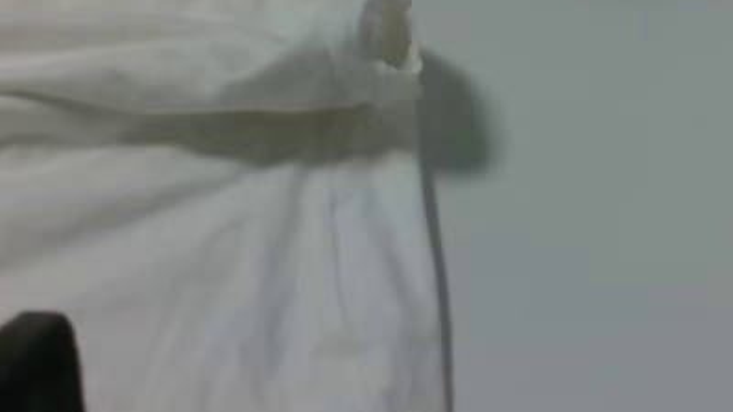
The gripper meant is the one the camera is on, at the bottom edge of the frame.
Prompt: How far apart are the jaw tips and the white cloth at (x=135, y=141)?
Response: 35 centimeters.

